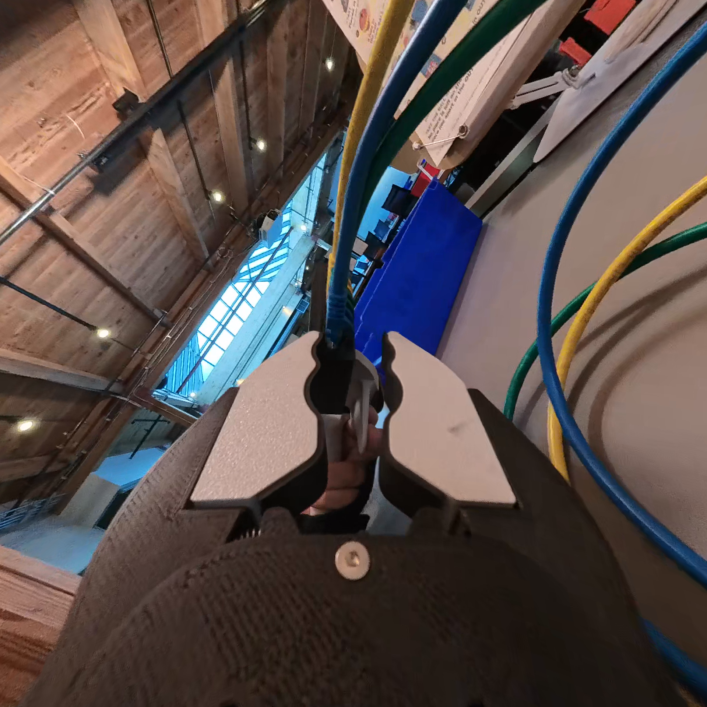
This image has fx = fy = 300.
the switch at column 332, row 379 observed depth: 16 centimeters
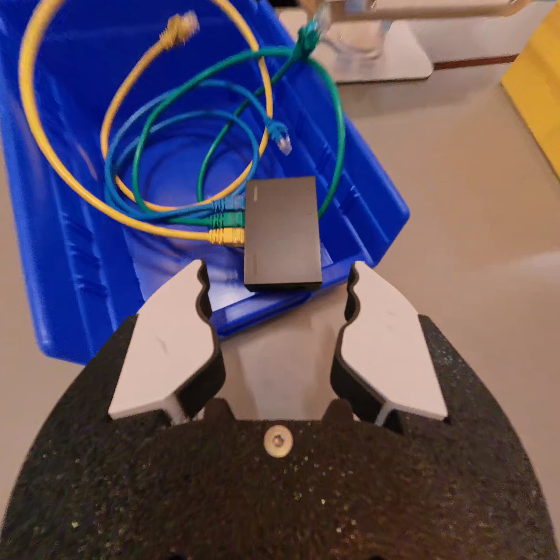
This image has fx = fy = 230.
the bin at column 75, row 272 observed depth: 14 centimeters
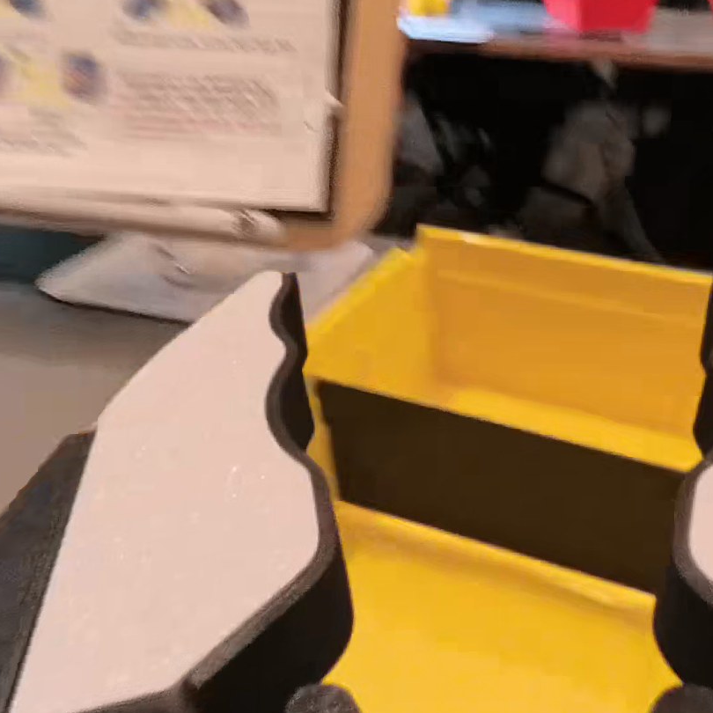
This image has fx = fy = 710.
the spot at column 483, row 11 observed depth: 193 centimeters
